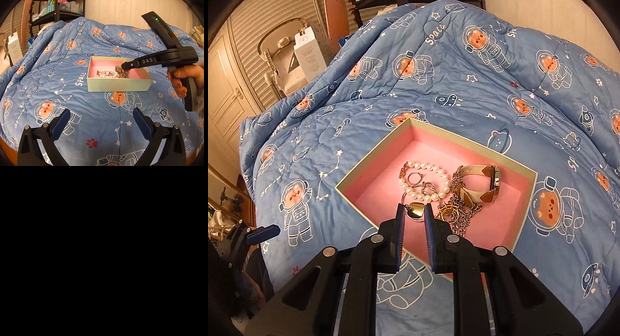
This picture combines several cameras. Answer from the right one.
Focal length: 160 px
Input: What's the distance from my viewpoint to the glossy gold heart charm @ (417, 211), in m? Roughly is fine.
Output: About 0.12 meters
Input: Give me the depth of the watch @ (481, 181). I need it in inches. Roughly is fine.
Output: About 8 inches
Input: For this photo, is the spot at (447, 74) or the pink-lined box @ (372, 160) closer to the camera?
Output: The pink-lined box @ (372, 160)
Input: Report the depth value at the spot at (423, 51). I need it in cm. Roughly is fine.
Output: About 31 centimeters
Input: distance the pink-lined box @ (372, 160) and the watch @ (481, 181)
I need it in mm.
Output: About 149 millimeters
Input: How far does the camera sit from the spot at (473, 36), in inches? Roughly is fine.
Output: About 10 inches
